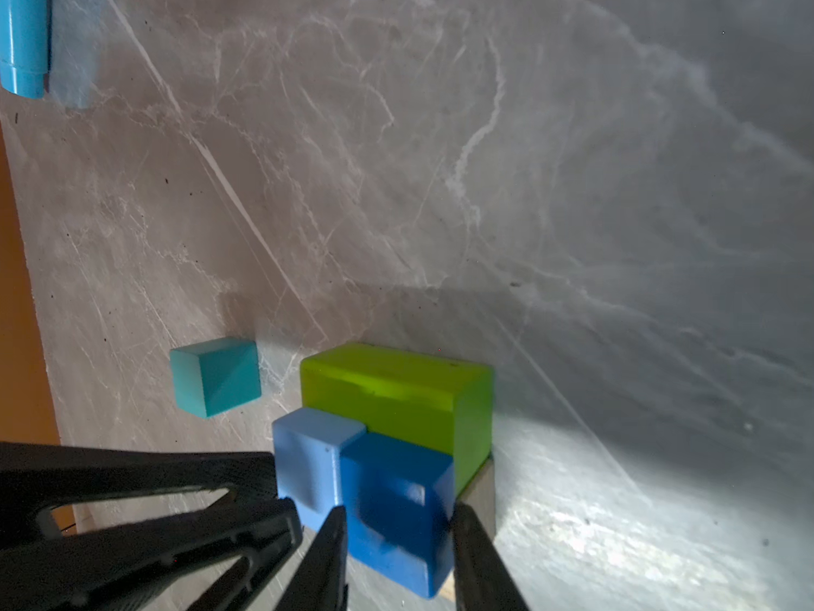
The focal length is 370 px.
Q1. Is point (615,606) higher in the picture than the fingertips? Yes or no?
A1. no

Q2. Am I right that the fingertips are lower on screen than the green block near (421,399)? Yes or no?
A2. yes

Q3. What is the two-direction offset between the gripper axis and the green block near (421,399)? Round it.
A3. right by 1cm; up by 2cm

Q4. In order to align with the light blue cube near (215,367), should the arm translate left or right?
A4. left

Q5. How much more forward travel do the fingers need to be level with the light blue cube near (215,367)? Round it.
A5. 9cm

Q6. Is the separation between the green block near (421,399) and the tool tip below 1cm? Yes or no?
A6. no

